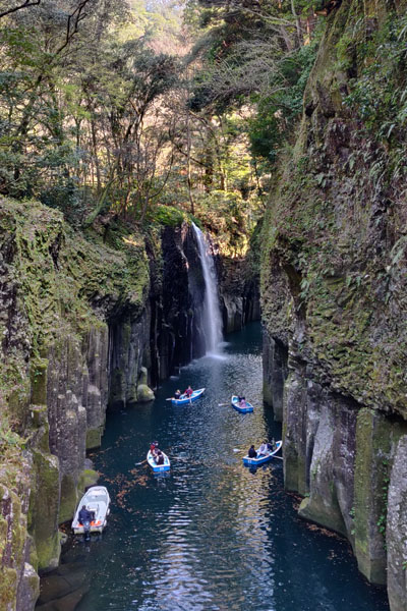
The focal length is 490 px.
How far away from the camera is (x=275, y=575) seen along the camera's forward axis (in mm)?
13609

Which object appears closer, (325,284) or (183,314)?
(325,284)

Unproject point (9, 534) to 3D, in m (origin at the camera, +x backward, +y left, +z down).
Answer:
(-8.61, 3.42, 4.03)

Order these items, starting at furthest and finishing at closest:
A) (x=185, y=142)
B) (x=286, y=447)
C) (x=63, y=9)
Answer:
1. (x=185, y=142)
2. (x=63, y=9)
3. (x=286, y=447)

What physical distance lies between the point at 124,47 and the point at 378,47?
70.5ft

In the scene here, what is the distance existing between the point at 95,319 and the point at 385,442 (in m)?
15.4

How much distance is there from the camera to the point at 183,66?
32312 millimetres

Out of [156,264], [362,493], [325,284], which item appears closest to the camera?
[362,493]

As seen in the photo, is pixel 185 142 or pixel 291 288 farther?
pixel 185 142

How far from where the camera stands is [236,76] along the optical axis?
2658 cm

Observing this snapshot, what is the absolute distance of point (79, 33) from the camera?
2595 centimetres

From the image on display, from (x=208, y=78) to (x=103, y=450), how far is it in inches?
871

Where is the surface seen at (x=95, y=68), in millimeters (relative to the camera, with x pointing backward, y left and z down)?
(-27016, 6002, -13103)

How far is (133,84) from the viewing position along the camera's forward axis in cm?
3066

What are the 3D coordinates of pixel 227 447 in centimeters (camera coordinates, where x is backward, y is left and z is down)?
(-2277, -112, 662)

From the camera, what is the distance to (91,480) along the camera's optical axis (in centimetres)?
1905

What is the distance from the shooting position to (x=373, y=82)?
13.0 metres

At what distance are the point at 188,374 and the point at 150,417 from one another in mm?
10179

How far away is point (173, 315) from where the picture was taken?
37562mm

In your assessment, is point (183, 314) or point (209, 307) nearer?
point (183, 314)

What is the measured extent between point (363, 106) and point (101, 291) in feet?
51.4

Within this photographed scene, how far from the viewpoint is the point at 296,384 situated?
18.2m

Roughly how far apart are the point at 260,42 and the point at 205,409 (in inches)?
834
